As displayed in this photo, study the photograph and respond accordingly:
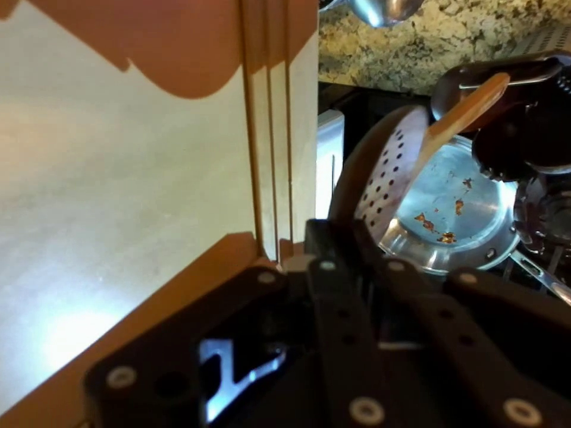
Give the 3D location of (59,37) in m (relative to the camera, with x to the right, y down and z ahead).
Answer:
(-0.069, -0.054, 0.129)

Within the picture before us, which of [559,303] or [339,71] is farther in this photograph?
[339,71]

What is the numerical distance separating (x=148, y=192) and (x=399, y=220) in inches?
28.67

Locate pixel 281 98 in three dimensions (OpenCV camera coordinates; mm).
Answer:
(-2, -58, 219)

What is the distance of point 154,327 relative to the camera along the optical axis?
0.321 feet

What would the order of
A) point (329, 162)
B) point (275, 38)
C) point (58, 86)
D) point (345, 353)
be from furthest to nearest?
point (329, 162), point (275, 38), point (58, 86), point (345, 353)

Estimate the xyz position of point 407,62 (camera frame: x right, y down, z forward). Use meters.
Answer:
(0.198, -0.249, 0.726)

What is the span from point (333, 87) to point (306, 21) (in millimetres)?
600

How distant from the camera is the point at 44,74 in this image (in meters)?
0.13

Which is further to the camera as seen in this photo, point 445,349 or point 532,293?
point 532,293

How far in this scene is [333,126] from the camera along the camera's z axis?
2.250 ft

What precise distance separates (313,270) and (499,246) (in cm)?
70.3

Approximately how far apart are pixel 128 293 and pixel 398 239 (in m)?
0.72

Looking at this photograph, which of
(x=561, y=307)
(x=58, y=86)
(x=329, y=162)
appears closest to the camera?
(x=561, y=307)

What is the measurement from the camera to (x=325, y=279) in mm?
117

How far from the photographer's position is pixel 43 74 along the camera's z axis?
128 millimetres

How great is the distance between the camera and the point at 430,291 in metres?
0.11

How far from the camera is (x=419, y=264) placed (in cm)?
81.8

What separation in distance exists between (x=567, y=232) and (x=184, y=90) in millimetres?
739

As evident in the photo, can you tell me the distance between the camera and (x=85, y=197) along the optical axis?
0.15m

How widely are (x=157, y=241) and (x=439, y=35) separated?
0.64 m

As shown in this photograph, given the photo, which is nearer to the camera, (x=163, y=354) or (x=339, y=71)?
(x=163, y=354)

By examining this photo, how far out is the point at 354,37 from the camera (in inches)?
29.47
